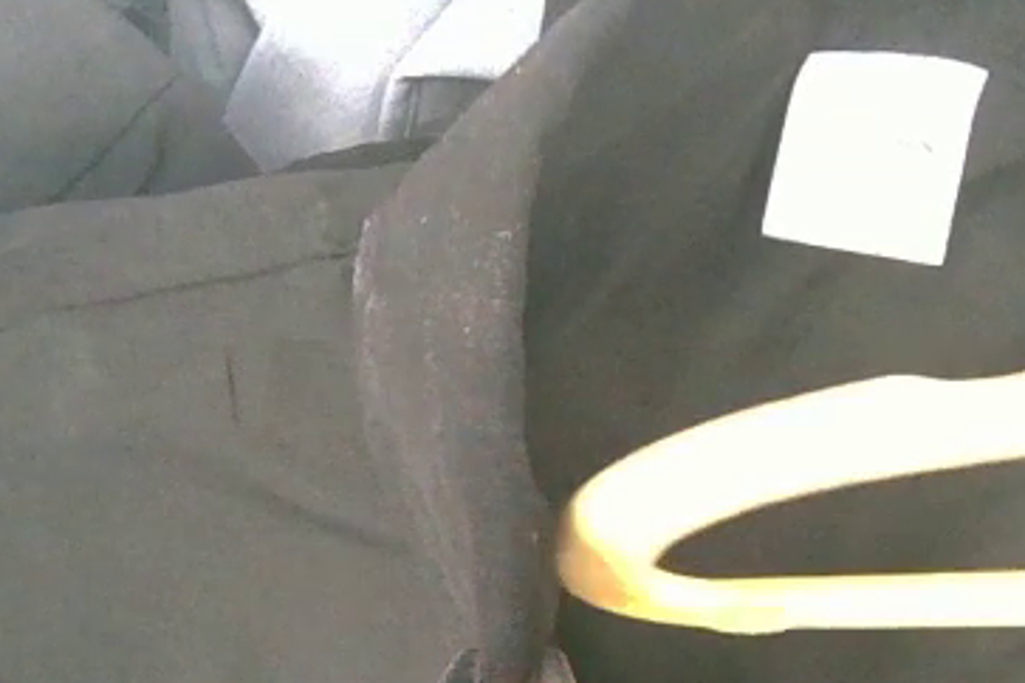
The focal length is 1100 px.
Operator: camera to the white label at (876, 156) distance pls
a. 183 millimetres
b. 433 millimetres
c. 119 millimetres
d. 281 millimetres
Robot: a
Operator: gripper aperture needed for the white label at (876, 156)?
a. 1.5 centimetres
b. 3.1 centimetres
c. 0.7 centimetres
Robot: b
